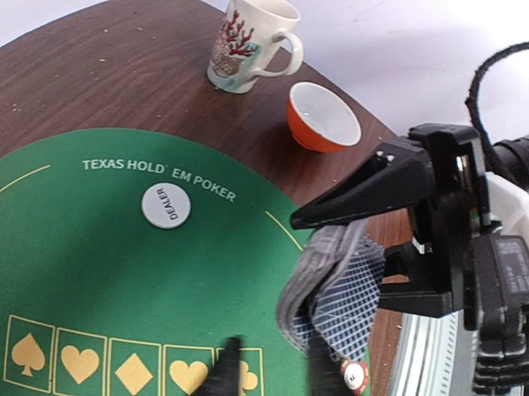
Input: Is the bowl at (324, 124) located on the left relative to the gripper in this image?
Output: No
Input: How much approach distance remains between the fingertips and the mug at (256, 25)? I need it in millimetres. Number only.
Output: 277
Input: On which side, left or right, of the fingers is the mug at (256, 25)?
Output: left
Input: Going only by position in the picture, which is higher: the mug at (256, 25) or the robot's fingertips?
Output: The mug at (256, 25)
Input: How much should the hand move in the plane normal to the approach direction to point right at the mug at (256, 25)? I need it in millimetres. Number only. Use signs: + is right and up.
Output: -24, 162
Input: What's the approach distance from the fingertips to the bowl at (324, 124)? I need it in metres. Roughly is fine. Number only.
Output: 0.36
